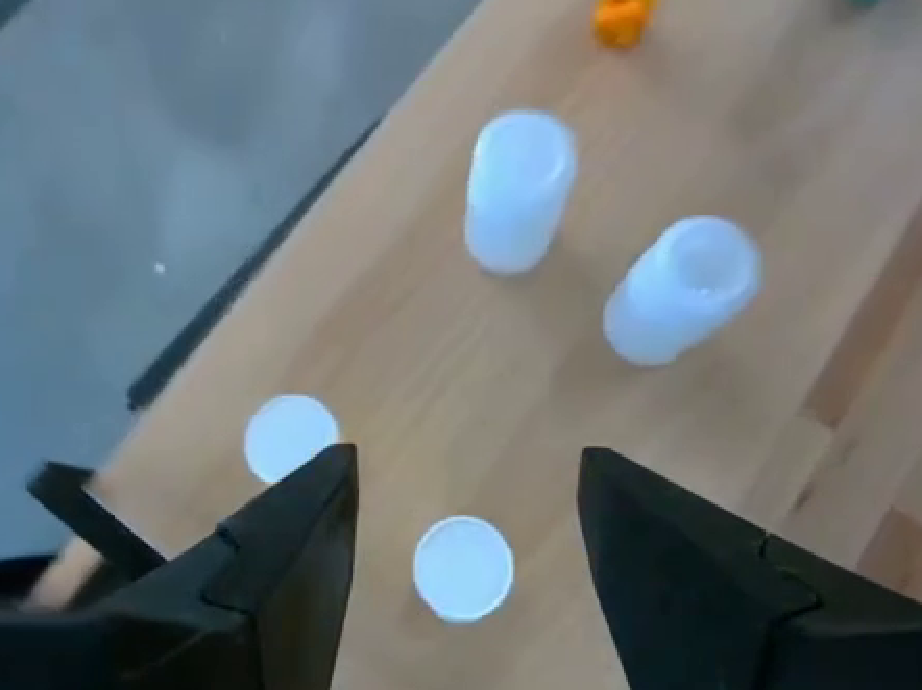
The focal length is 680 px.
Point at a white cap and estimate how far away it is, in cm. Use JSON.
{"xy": [464, 553], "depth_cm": 17.8}
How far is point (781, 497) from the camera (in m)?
0.379
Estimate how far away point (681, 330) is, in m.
0.213
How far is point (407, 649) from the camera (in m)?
0.230
